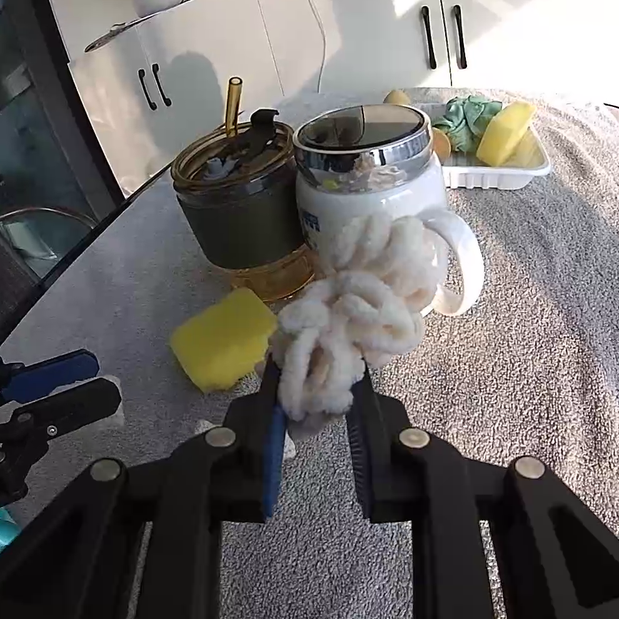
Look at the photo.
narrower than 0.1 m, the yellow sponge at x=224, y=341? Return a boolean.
True
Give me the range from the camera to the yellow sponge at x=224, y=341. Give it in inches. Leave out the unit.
8.8
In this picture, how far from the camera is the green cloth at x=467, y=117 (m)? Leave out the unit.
0.363
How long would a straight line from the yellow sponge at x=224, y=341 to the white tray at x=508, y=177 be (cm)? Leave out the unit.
27.7
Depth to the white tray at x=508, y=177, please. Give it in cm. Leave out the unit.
31.0
